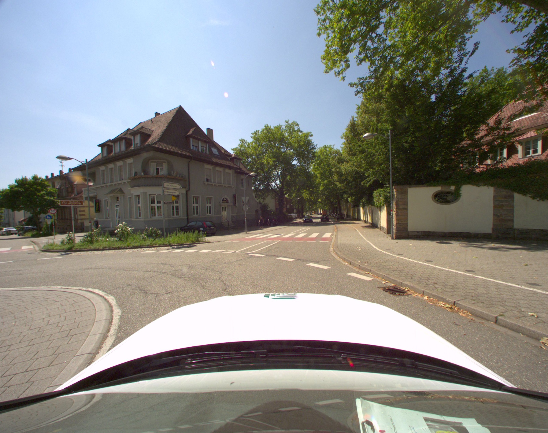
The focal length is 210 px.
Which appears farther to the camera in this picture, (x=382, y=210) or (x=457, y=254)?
(x=382, y=210)

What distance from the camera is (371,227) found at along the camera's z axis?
18.5m

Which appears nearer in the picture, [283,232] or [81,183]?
[283,232]

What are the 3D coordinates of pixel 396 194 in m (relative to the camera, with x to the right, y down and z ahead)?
(6.29, -1.11, 10.91)

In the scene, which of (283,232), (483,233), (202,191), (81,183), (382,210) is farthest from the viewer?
(81,183)

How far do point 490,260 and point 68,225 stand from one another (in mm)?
48111

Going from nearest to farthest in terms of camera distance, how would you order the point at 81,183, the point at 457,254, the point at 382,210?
the point at 457,254
the point at 382,210
the point at 81,183

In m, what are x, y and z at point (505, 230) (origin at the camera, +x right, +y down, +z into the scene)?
(10.00, 0.65, 9.02)

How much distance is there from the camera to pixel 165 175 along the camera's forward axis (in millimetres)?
21004

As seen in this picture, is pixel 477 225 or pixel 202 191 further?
pixel 202 191

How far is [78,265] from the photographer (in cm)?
775

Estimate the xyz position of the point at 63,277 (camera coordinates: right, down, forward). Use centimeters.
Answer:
(-642, 184, 613)

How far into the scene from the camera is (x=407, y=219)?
426 inches

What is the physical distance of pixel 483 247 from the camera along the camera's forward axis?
7.65 m

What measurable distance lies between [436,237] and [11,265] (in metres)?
18.9

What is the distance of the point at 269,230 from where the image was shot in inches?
873

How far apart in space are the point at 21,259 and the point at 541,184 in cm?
2301

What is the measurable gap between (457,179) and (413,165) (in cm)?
247

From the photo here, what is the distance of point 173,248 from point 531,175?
673 inches

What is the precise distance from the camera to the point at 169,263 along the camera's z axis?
24.2 ft

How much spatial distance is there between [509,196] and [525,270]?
6507mm

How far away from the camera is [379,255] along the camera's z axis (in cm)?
679

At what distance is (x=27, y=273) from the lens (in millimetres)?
6845
